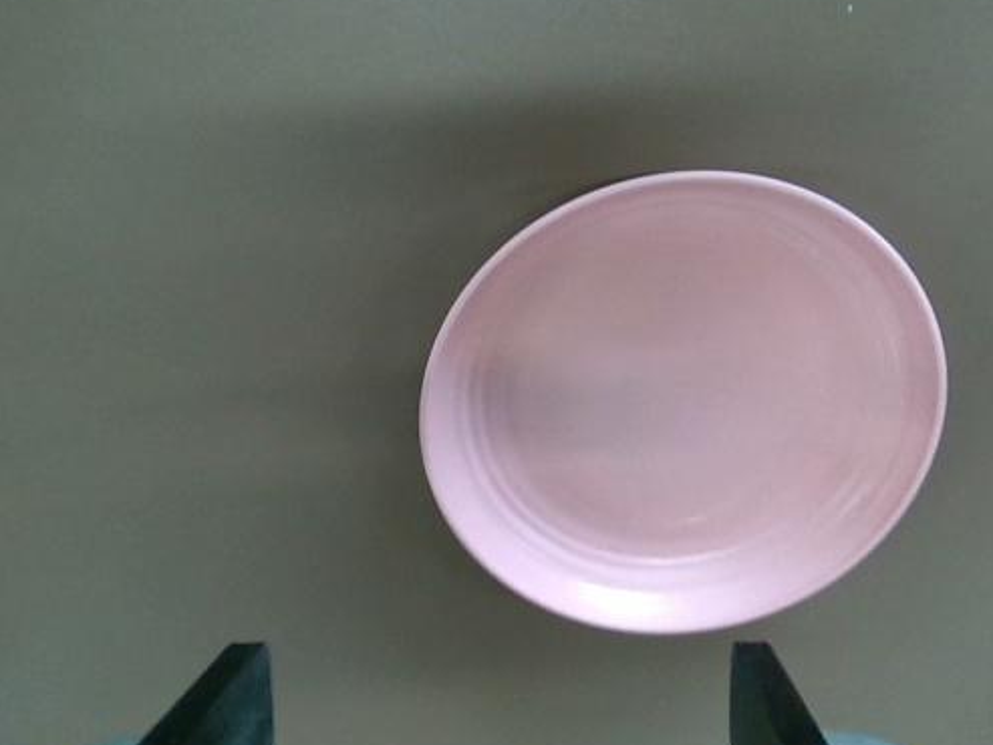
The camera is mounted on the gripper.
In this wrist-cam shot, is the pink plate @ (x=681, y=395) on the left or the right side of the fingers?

right

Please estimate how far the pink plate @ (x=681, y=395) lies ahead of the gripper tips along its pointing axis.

15.3cm

